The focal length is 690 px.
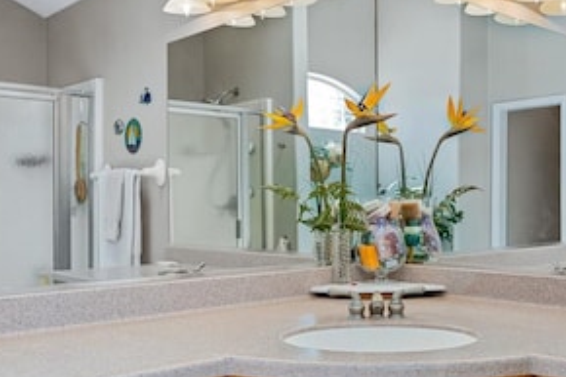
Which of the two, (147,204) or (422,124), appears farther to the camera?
(422,124)

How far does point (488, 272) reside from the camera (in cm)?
211

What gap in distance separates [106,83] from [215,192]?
0.48 meters

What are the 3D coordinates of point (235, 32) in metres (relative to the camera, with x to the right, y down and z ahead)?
(-0.14, -0.50, 2.27)

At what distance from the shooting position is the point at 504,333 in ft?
5.07

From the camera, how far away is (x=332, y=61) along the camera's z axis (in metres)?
2.51

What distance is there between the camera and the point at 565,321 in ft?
5.43

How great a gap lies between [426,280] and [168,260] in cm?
87

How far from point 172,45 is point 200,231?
0.56 metres

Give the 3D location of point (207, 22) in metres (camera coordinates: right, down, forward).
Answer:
(-0.22, -0.51, 2.21)

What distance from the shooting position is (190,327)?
69.2 inches

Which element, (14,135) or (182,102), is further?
(182,102)

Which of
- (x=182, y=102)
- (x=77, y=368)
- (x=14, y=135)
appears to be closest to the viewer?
(x=77, y=368)

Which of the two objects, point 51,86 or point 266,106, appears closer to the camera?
point 51,86

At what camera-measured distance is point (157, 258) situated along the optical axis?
2.02 m

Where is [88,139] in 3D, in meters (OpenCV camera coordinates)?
(-0.50, -0.13, 1.90)

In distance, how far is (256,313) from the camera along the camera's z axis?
1.96 m

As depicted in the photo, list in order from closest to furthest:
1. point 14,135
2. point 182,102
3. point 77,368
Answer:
point 77,368 < point 14,135 < point 182,102

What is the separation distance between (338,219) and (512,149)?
0.64 m

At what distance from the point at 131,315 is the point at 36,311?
0.24 metres

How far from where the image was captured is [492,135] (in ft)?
7.29

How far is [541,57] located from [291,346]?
123 cm

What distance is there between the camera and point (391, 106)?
2.49 m
